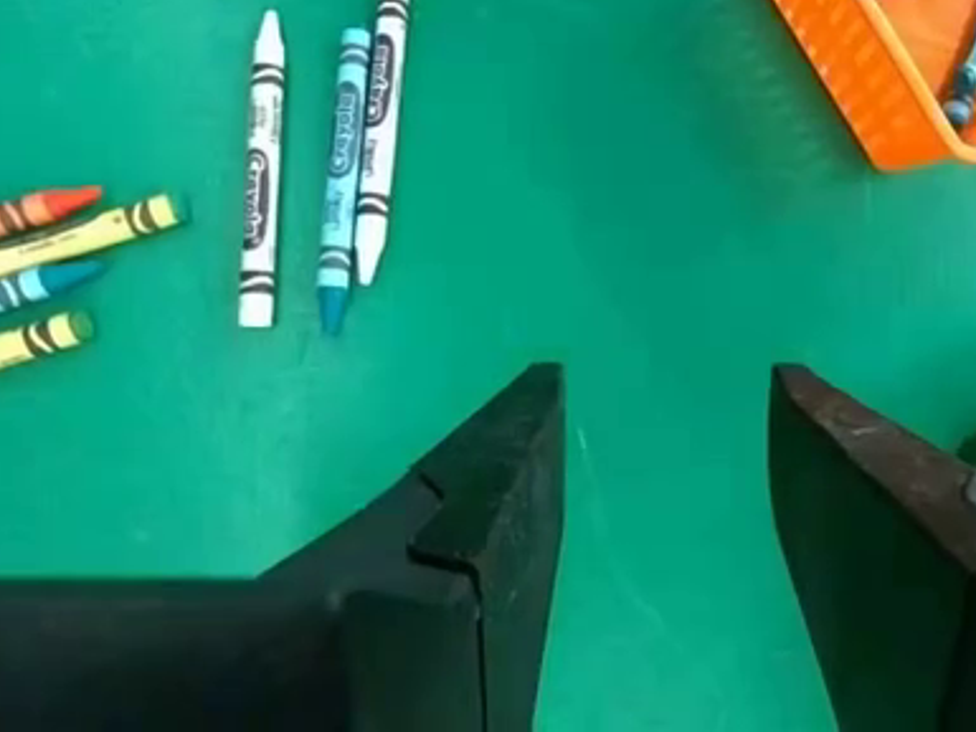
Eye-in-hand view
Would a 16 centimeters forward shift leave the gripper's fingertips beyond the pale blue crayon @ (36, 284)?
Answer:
Yep.
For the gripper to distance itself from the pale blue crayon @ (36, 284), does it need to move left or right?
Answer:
right
